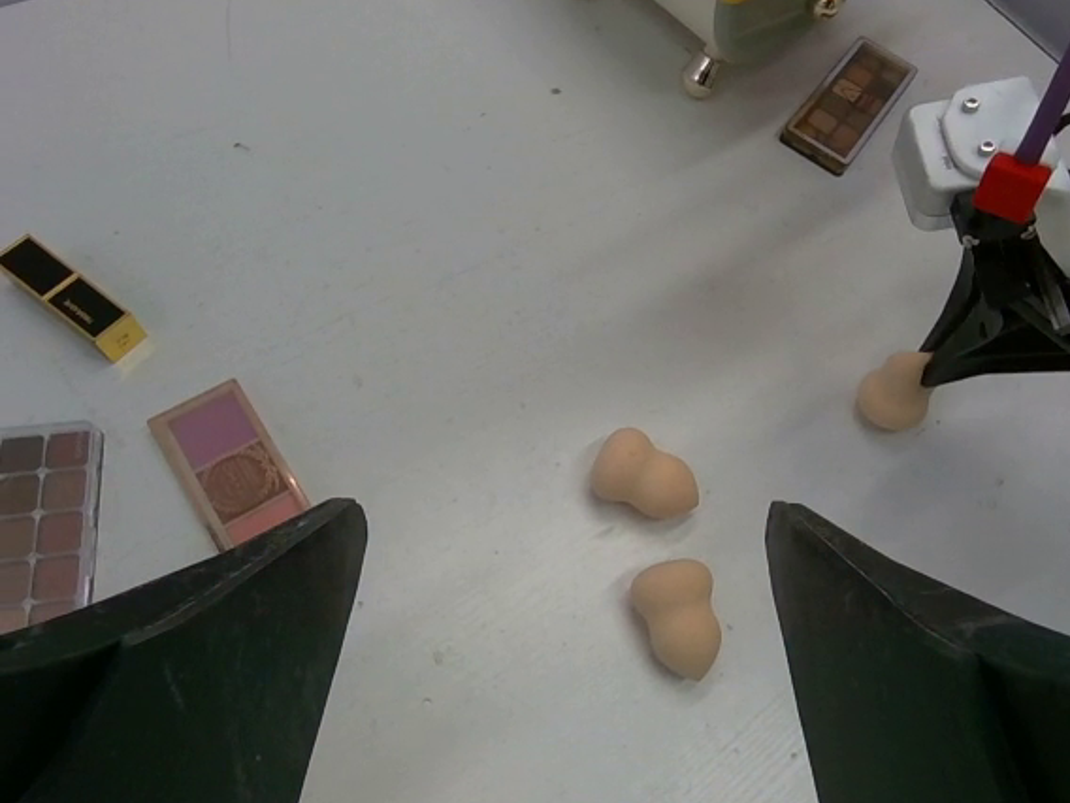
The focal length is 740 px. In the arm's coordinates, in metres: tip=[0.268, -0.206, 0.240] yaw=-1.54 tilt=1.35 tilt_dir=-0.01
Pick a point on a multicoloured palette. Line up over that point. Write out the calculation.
Multicoloured palette: at (48, 460)
Spot straight below the gripper: (504, 680)
Error right in the picture ~ -0.224 m
Error up in the picture ~ 0.094 m
Picture right, in the arm's axes = (cos(yaw), sin(yaw)) = (cos(-1.54), sin(-1.54)) = (0.031, -1.000)
Picture up, in the arm's axes = (-sin(yaw), cos(yaw)) = (1.000, 0.031)
Move = error right * picture right + error up * picture up = -0.224 * (0.031, -1.000) + 0.094 * (1.000, 0.031) = (0.087, 0.227) m
Target = tip + move = (0.268, -0.206) + (0.087, 0.227) = (0.355, 0.021) m
Distance to move = sqrt(0.087**2 + 0.227**2) = 0.243 m
Lined up already (within 0.02 m)? 0.243 >= 0.02, so no
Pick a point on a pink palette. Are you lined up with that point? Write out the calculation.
Pink palette: at (240, 485)
Spot straight below the gripper: (504, 680)
Error right in the picture ~ -0.134 m
Error up in the picture ~ 0.087 m
Picture right, in the arm's axes = (cos(yaw), sin(yaw)) = (cos(-1.54), sin(-1.54)) = (0.031, -1.000)
Picture up, in the arm's axes = (-sin(yaw), cos(yaw)) = (1.000, 0.031)
Move = error right * picture right + error up * picture up = -0.134 * (0.031, -1.000) + 0.087 * (1.000, 0.031) = (0.083, 0.137) m
Target = tip + move = (0.268, -0.206) + (0.083, 0.137) = (0.351, -0.069) m
Distance to move = sqrt(0.083**2 + 0.137**2) = 0.160 m
Lined up (within 0.02 m)? 0.160 >= 0.02, so no
